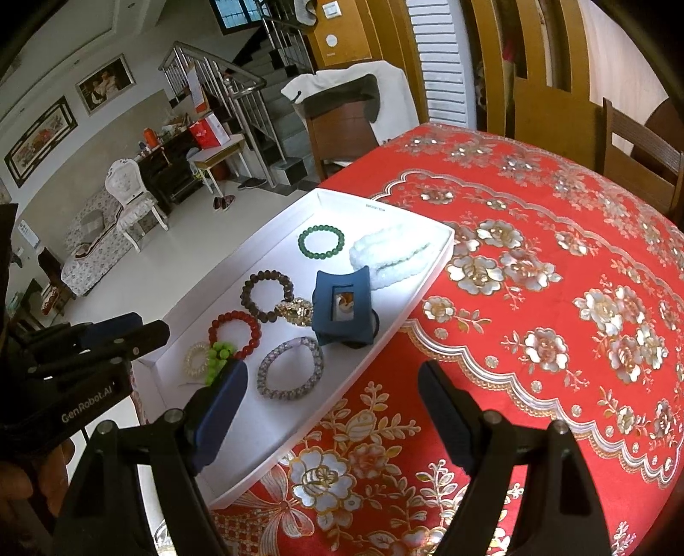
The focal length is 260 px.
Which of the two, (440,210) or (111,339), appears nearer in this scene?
(111,339)

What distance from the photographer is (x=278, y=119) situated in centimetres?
201.1

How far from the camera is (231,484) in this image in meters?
0.166

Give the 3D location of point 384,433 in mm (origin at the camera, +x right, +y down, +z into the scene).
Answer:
(40, 105, 173)

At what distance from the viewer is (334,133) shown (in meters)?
0.951

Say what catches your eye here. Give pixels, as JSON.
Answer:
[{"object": "lilac bracelet", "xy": [291, 368]}]

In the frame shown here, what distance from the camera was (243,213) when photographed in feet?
6.813

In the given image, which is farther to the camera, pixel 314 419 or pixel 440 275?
pixel 440 275

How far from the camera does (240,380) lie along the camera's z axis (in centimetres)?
10.4

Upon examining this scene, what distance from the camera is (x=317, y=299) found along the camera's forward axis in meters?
0.219

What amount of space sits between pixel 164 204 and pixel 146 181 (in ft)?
1.302

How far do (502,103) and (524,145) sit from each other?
50.7cm

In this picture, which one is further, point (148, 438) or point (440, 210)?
point (440, 210)

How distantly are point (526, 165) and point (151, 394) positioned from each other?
2.189 feet

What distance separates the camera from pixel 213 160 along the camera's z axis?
2.069m

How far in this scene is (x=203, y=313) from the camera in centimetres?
29.9

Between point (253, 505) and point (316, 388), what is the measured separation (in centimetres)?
11.9

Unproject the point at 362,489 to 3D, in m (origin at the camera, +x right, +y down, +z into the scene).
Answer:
(0.023, 0.142, 0.149)
